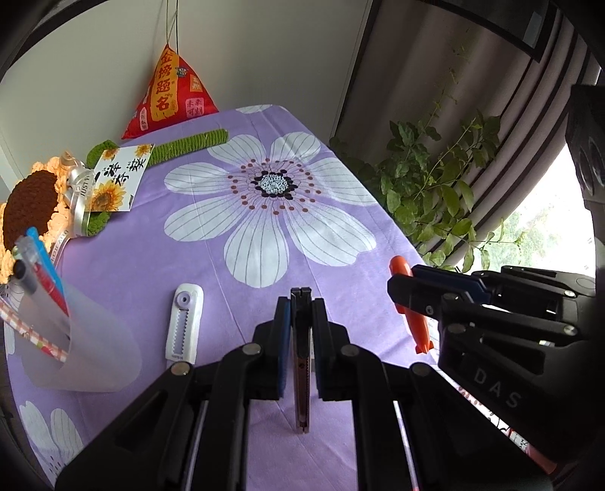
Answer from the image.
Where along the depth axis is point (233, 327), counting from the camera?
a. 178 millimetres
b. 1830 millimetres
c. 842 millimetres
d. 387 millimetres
a
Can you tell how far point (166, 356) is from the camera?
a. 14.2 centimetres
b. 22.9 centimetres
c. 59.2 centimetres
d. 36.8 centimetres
a
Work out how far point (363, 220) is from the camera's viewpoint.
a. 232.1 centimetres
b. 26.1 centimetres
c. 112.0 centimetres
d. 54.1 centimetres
b
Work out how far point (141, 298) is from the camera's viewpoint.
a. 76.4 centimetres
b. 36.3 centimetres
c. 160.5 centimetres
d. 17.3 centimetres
d
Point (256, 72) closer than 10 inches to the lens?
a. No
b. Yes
a
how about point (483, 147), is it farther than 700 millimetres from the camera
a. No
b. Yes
a
